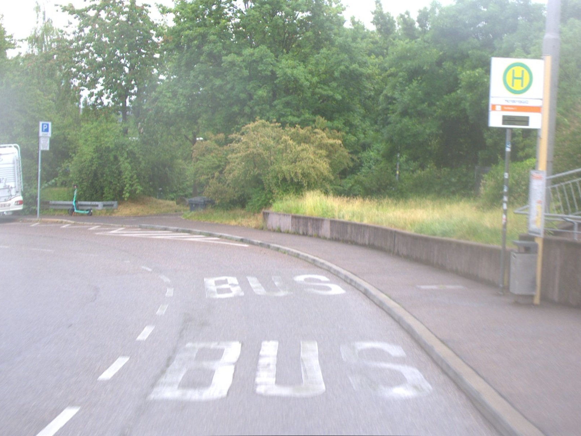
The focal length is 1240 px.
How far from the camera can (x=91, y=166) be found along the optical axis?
49.9 meters

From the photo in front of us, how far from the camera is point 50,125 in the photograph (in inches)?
1874

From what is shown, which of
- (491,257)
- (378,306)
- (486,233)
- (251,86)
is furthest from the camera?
(251,86)

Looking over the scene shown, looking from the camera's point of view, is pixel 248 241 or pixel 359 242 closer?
pixel 359 242

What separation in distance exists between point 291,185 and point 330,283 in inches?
767

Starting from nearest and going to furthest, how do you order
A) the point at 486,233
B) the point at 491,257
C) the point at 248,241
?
the point at 491,257, the point at 486,233, the point at 248,241

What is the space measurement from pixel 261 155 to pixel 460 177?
12.5 m

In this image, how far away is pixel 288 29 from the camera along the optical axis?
46280 millimetres

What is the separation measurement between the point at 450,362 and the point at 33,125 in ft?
143

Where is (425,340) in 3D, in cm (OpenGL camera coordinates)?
(148, -133, -1360)

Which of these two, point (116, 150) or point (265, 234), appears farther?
point (116, 150)

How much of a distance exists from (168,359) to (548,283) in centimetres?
668

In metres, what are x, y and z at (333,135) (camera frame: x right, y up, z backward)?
(1.42, 2.71, -41.33)

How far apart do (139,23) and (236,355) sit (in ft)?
131

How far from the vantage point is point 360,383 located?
35.5ft

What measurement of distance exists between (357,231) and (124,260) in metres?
6.21

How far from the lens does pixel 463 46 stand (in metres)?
50.7

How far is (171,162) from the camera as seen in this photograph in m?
58.0

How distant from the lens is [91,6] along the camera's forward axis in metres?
52.9

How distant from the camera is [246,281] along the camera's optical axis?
22698 mm

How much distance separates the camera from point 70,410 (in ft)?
30.2

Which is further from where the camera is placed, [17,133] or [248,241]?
[17,133]

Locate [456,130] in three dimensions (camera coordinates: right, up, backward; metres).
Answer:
(7.21, 3.78, -54.04)
